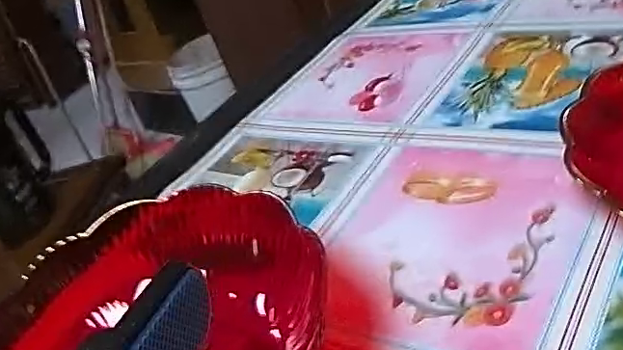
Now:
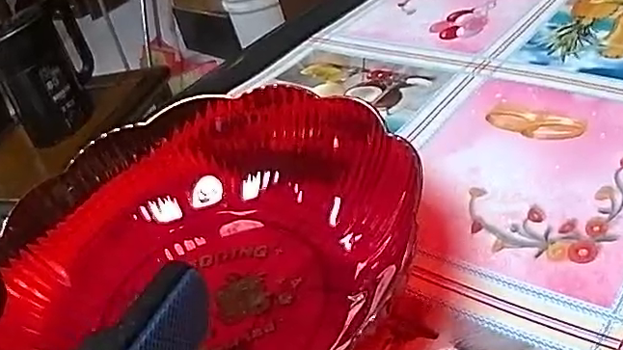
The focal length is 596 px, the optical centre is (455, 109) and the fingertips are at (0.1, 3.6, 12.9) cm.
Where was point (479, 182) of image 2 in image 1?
[398, 256]
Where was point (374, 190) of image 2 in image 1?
[294, 280]
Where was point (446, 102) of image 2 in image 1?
[364, 177]
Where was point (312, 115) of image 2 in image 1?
[234, 211]
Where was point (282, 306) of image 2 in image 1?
out of view
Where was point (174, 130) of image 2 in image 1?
[113, 238]
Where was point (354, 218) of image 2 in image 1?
[280, 309]
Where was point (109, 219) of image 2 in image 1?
[66, 328]
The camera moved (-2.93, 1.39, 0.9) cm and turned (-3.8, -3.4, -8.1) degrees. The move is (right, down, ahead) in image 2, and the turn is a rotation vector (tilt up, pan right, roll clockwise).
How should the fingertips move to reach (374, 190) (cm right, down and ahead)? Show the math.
In image 1: (294, 280)
Lens distortion: too large to triangulate
Depth by eye: about 23.4 cm
Right of the camera = (x - centre x) * depth / focal length = (374 - 455) * 23.4 / 596 = -3.2 cm
Down from the camera = (y - centre y) * depth / focal length = (190 - 109) * 23.4 / 596 = 3.2 cm
From the fingertips = (right, down, depth) - fingertips = (-3.2, 3.2, 23.4) - (0.1, 3.6, 12.9) = (-3.3, -0.4, 10.5) cm
Between the fingers? no
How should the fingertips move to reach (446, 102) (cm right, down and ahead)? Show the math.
In image 1: (364, 177)
Lens distortion: small
With the camera's turn undone = (364, 177) rotated by (3.8, 3.4, 8.1) degrees = (394, 126)
Shift in x = 394 - 446 = -52 px
Pixels from centre = 394 - 455 = -61 px
Depth = (focal length * move right - pixels from centre * move ahead) / shift = (596 * (-2.93) - (-61) * 0.9) / (-52) = (-1746.28 - (-54.9)) / (-52) = -1691.38 / (-52) = 32.5 cm
Right of the camera = (x - centre x) * depth / focal length = (446 - 455) * 32.5 / 596 = -0.5 cm
Down from the camera = (y - centre y) * depth / focal length = (102 - 109) * 32.5 / 596 = -0.4 cm
From the fingertips = (right, down, depth) - fingertips = (-0.5, -0.4, 32.5) - (0.1, 3.6, 12.9) = (-0.6, -4.0, 19.6) cm
Between the fingers? no
